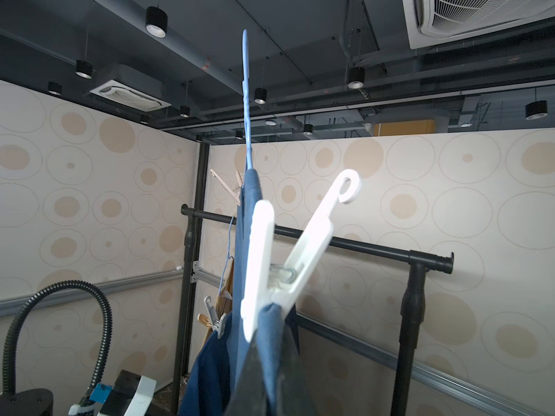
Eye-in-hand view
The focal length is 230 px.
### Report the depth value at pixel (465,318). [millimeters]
513 mm

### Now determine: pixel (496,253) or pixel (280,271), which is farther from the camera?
pixel (496,253)

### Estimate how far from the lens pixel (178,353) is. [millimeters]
686 mm

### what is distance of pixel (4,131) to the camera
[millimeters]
540 mm

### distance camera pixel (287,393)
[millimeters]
62 mm

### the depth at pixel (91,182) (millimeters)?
692 mm

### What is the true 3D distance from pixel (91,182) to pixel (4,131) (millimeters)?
202 mm

